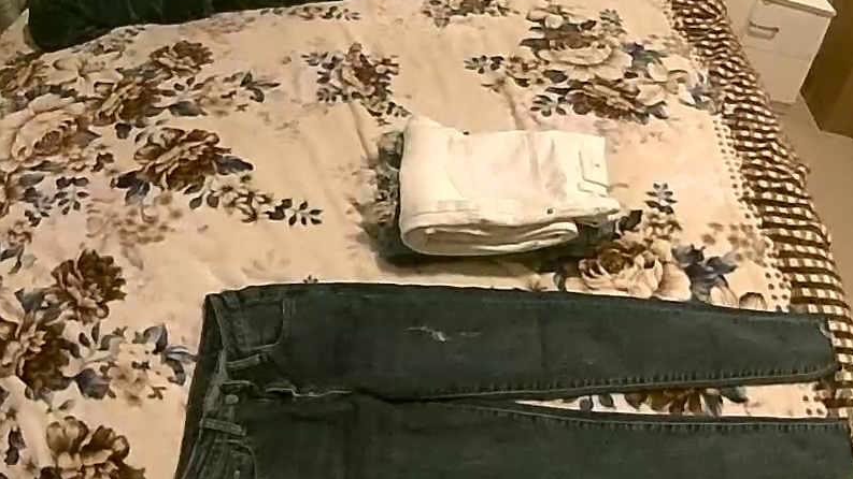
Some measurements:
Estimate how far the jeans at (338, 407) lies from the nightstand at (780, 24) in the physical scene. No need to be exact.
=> 178 centimeters
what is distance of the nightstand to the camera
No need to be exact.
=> 159 centimeters
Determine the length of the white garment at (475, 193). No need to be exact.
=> 30 centimeters
